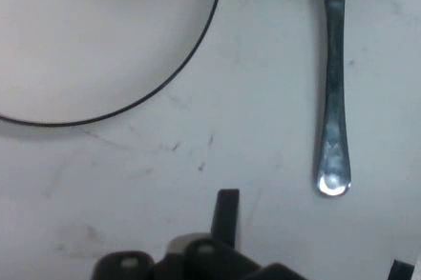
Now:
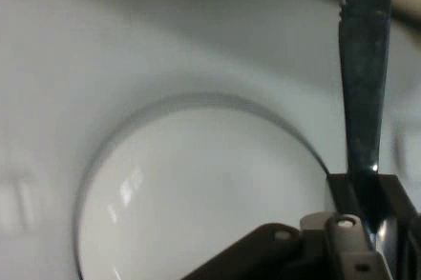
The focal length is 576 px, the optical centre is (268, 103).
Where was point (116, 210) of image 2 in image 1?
out of view
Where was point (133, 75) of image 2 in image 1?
out of view
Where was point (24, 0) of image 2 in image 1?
out of view
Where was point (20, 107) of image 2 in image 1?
out of view
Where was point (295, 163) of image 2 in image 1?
out of view
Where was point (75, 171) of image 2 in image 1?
out of view
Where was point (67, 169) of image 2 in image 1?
out of view
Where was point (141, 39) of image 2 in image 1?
out of view
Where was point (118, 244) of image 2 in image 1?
out of view
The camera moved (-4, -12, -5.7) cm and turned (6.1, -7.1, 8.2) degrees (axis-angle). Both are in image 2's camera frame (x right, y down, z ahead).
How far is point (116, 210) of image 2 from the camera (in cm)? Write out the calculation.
Match in image 1: out of view, so can't triangulate
Depth ≈ 40.0 cm
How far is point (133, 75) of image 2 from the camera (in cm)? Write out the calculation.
Match in image 1: out of view, so can't triangulate
Depth ≈ 40.4 cm
